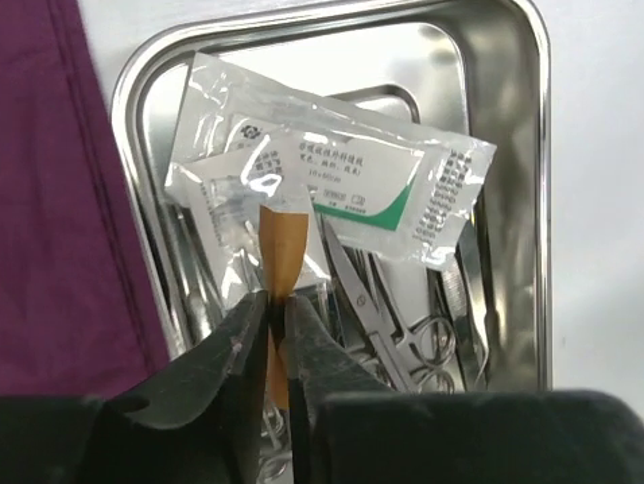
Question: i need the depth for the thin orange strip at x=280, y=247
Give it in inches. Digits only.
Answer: 5.6

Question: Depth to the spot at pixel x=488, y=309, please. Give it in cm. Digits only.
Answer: 27.0

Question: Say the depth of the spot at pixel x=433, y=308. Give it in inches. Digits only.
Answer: 10.5

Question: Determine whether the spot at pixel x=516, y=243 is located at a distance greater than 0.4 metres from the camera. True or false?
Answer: False.

